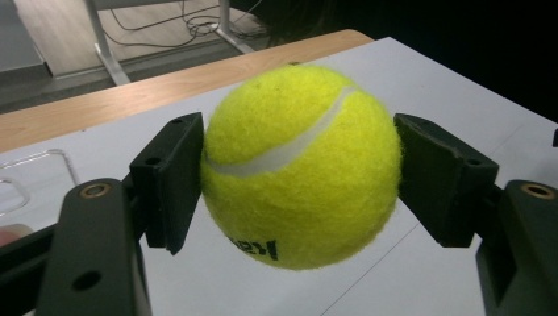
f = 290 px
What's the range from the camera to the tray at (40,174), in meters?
around 0.268 meters
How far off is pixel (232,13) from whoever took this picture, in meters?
around 2.191 meters
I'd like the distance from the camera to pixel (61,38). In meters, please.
around 1.745 meters
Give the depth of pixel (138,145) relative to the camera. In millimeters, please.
around 314 millimeters
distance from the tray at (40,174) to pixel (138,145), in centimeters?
around 9.0 centimeters
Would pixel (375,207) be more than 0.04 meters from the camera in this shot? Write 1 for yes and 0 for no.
1
